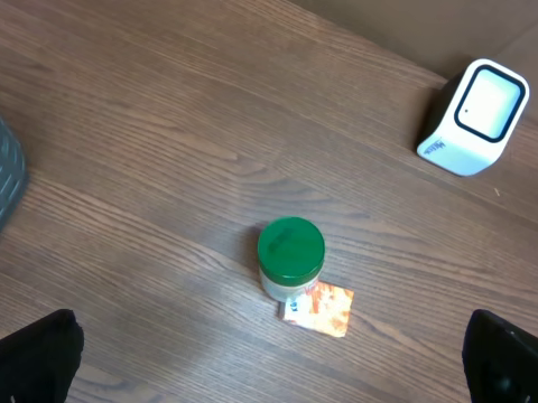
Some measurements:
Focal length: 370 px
[request] In the camera image, does the orange packet at [316, 311] fail to be on the gripper's left?
[reply] yes
[request] Zoomed in at the bottom of this image and scrolling up, which of the orange packet at [316, 311] or the green-lidded jar comes into view first?
[reply] the orange packet
